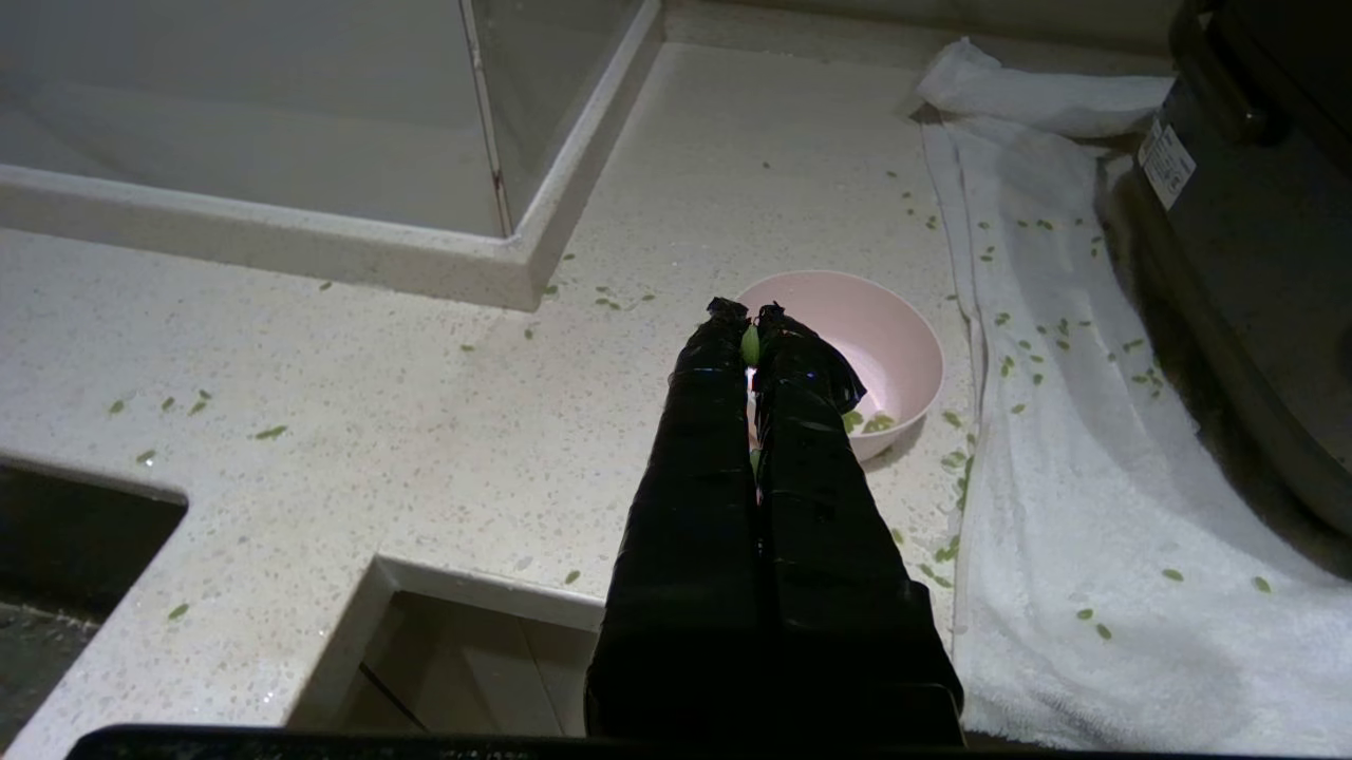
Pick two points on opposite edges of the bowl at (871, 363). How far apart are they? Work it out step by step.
True span: about 10.8 cm
Endpoints: (803, 271), (919, 427)
Apparent span = sqrt((919 - 803)^2 + (427 - 271)^2) = 194 px
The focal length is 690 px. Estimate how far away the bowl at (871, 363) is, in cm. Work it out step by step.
Distance from the camera = focal length * true span / apparent span = 690 * 10.8 / 194 = 38.4 cm
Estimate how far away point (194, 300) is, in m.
0.42
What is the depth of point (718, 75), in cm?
63.6
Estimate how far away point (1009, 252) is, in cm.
48.3
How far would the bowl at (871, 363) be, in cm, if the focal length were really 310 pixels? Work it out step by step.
Distance from the camera = focal length * true span / apparent span = 310 * 10.8 / 194 = 17.3 cm
